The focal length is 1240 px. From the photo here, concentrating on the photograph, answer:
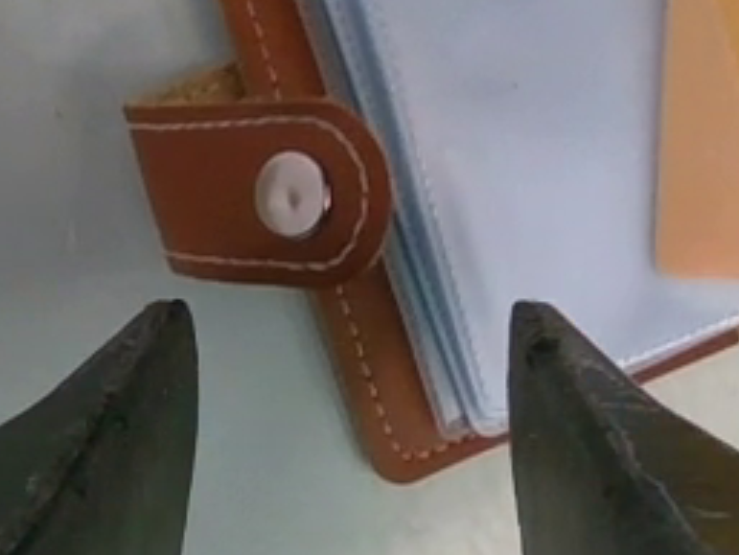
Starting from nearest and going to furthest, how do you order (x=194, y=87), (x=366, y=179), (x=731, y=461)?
(x=731, y=461)
(x=366, y=179)
(x=194, y=87)

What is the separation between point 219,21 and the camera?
165mm

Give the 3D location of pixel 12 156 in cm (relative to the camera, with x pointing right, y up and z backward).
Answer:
(-4.6, 1.6, -15.9)

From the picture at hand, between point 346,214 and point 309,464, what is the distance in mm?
48

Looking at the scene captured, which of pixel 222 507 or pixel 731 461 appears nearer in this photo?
pixel 731 461

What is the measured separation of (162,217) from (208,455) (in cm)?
3.7

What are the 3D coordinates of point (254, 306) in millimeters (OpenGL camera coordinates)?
(-16, -4, -167)

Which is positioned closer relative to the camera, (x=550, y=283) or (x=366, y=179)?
(x=366, y=179)

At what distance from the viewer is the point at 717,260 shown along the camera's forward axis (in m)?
0.173

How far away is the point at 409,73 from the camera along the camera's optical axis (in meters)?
0.161

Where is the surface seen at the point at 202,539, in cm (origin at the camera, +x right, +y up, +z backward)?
(-2.2, -3.5, -16.7)

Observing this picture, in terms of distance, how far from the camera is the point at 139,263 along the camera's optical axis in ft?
0.536

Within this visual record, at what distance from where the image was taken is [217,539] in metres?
0.168

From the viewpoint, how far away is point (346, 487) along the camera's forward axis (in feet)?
0.564

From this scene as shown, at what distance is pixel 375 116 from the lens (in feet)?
0.524

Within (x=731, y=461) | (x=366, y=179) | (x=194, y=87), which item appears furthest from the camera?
(x=194, y=87)

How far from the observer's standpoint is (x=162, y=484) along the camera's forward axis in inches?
4.68

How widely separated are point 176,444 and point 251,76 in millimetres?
55

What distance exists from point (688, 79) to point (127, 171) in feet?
0.254

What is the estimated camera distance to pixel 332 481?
17.1 cm

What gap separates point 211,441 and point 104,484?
0.235 feet

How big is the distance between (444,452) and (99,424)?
0.253 ft
